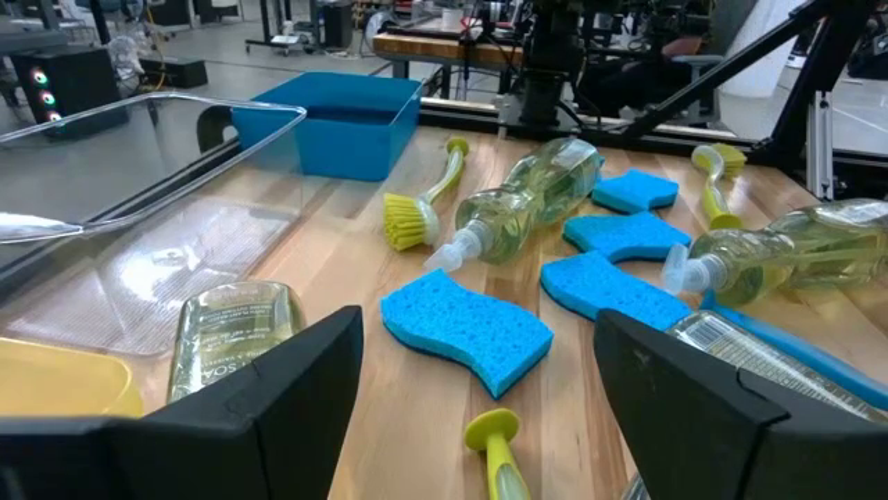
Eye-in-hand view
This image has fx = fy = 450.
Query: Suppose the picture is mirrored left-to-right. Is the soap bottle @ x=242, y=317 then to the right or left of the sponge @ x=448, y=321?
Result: Right
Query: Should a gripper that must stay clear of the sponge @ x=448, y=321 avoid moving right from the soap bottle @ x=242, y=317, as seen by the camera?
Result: Yes
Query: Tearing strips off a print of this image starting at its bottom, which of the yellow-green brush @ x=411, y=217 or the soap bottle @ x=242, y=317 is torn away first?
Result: The soap bottle
